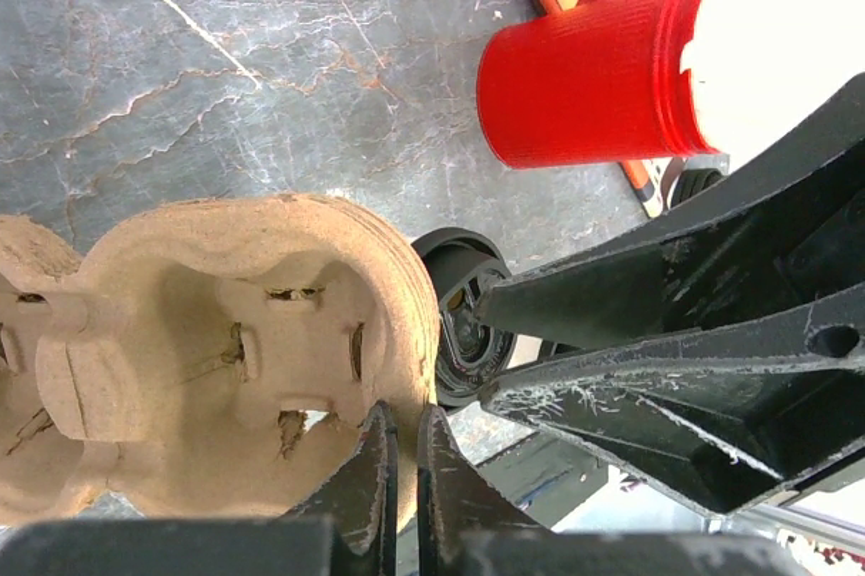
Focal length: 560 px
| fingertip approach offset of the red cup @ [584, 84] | 10.5in |
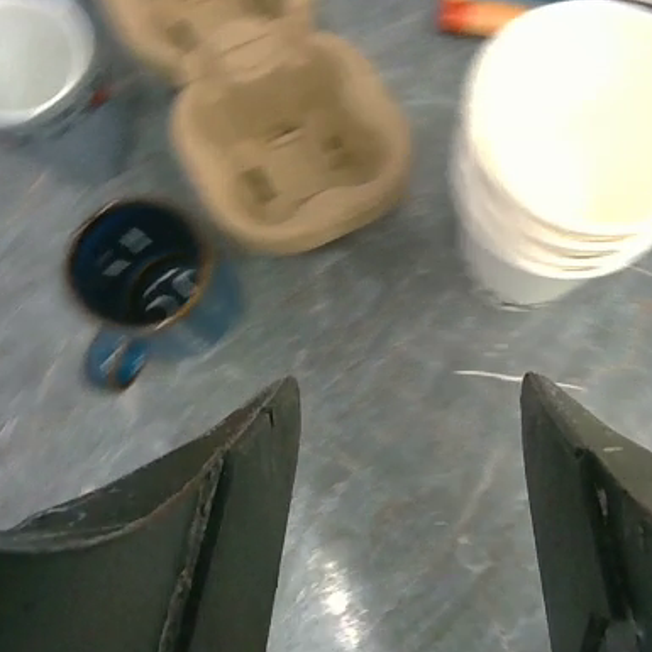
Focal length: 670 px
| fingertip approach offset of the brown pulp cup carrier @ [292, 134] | 9.0in |
